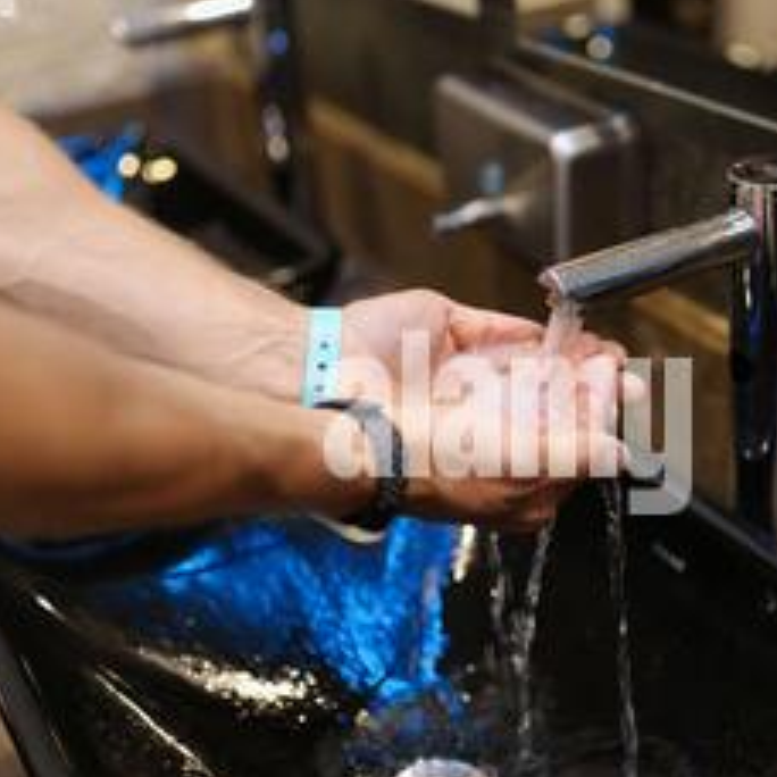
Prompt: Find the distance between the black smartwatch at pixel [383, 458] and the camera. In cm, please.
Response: 97.5 cm

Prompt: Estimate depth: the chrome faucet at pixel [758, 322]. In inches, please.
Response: 43.2 in

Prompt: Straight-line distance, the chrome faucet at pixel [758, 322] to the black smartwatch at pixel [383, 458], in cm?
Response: 23.5 cm

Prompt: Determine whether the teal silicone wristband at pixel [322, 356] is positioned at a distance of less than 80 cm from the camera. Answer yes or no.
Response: no

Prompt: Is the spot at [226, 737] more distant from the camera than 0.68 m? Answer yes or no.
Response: yes

